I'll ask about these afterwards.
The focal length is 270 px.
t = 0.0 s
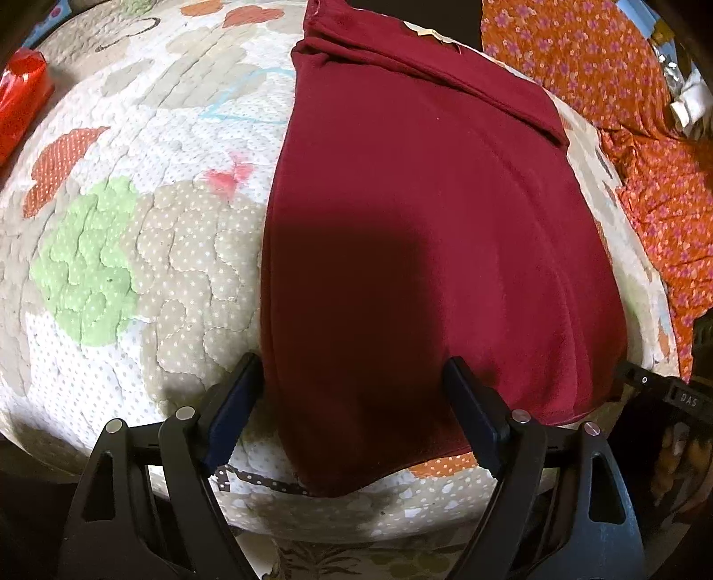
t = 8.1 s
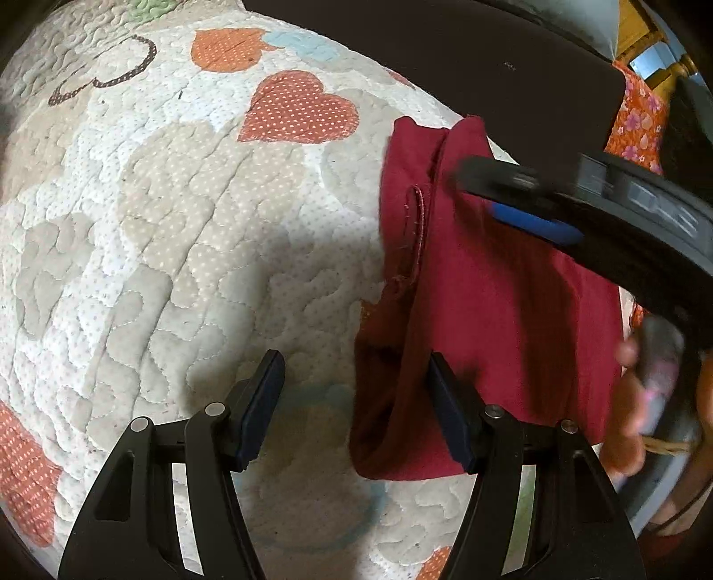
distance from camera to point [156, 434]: 6 cm
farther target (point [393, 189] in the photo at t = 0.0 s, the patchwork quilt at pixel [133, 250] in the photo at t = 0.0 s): Point [393, 189] in the photo at t = 0.0 s
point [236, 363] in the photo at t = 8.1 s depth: 12 cm
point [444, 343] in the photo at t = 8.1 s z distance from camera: 13 cm
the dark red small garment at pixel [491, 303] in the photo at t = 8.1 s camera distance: 15 cm
